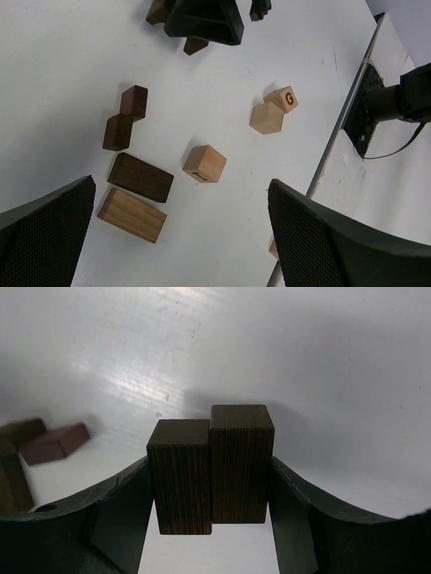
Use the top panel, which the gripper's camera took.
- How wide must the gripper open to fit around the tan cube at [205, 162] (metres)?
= 0.040
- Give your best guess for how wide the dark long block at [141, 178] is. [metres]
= 0.030
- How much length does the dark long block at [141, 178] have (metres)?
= 0.060
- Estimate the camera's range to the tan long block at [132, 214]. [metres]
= 0.274
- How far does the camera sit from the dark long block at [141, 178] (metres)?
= 0.283
